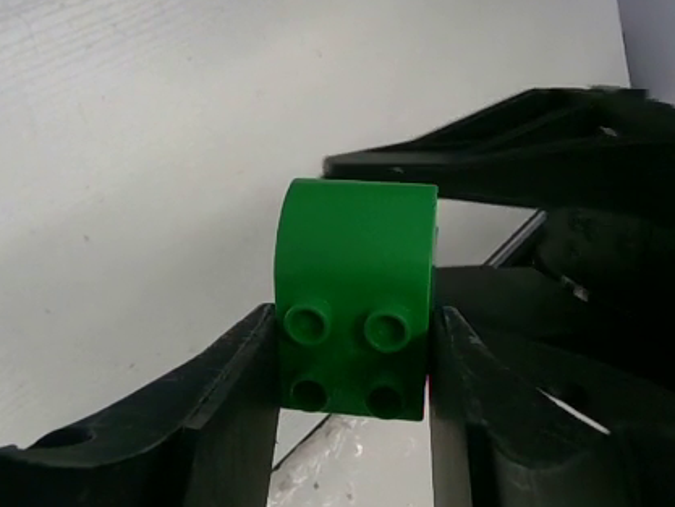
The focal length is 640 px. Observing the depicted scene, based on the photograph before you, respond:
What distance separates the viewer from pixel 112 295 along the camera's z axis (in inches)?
13.05

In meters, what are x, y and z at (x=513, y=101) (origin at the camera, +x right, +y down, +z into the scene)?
(0.056, -0.048, 0.196)

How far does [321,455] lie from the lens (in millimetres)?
439

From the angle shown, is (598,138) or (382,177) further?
(382,177)

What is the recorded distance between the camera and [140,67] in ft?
1.070

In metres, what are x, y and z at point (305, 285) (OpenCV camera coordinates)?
(-0.006, 0.006, 0.128)

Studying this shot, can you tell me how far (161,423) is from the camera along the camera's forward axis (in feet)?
0.270

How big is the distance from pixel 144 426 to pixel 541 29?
0.562 metres

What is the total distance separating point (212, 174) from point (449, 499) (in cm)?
28.9

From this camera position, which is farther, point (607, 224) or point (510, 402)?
point (607, 224)

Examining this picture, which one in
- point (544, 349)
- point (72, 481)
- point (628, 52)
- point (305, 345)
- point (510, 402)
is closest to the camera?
point (72, 481)

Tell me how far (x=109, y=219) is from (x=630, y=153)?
26.1 centimetres

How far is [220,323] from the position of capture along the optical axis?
1.234 ft

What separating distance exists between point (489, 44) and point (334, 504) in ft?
1.234

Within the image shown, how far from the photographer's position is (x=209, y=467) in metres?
0.087

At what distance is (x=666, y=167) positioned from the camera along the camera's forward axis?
0.134 metres

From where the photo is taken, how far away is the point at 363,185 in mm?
132

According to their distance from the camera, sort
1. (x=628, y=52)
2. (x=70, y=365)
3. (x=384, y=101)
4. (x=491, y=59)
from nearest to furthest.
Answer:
(x=70, y=365) → (x=384, y=101) → (x=491, y=59) → (x=628, y=52)

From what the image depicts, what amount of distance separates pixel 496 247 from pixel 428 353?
434mm

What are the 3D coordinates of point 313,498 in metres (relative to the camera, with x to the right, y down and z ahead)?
(-0.016, 0.169, 0.439)

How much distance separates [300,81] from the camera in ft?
1.286

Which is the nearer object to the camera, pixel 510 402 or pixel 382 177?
pixel 510 402

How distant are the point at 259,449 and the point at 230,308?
263mm
